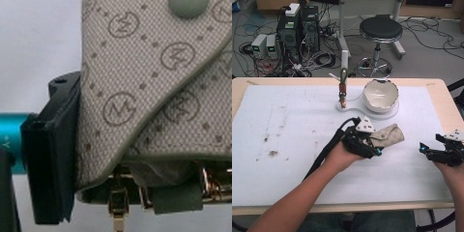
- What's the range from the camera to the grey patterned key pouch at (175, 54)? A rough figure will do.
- 3 inches
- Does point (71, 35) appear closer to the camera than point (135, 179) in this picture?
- no
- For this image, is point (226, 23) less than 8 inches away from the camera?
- yes
